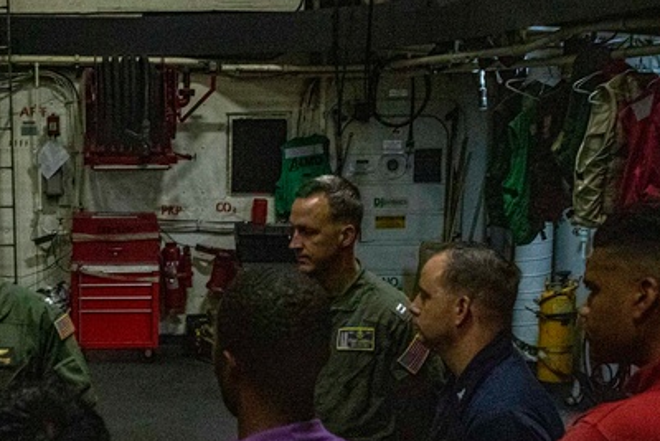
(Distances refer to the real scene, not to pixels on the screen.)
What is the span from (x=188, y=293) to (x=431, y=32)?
13.0ft

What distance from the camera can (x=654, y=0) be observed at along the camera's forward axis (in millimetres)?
4611

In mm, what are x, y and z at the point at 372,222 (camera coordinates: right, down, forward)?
(403, 25, 10172)

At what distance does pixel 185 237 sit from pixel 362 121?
2.13m

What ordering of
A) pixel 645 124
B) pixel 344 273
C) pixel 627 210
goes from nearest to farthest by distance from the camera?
pixel 627 210 → pixel 344 273 → pixel 645 124

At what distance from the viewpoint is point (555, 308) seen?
28.7 ft

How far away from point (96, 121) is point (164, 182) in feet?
3.23

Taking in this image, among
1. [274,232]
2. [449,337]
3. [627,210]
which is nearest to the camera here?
[627,210]

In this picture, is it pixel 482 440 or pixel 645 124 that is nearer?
pixel 482 440

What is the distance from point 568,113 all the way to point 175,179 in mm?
4438

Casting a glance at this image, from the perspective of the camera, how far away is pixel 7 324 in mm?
3128

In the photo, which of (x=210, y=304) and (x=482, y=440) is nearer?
(x=482, y=440)

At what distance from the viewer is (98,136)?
9.17 m

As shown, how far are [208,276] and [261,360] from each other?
26.5 feet

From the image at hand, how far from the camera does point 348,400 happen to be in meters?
3.58

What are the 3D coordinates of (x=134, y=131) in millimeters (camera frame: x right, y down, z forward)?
(-1880, -860, 9138)

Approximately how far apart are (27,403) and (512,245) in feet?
23.3

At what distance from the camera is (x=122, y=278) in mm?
9233

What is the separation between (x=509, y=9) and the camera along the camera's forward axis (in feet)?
19.6

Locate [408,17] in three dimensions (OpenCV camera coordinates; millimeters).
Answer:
(559, -1529, 7623)

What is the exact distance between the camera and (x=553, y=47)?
649 cm

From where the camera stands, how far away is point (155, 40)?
9.48 meters

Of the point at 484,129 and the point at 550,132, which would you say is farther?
the point at 484,129
